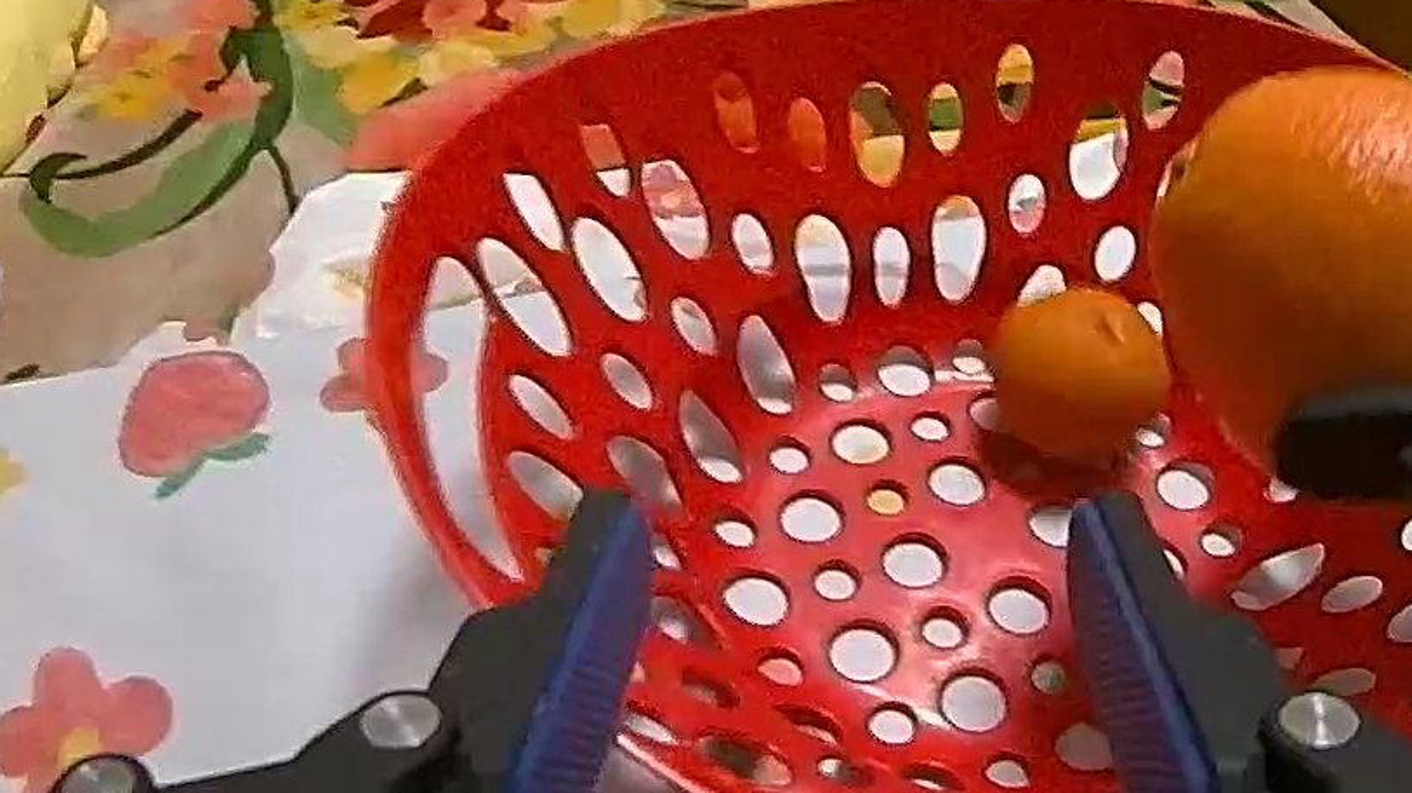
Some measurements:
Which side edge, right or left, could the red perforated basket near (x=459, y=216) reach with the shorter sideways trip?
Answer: Left
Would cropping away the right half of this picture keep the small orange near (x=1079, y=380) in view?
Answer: No
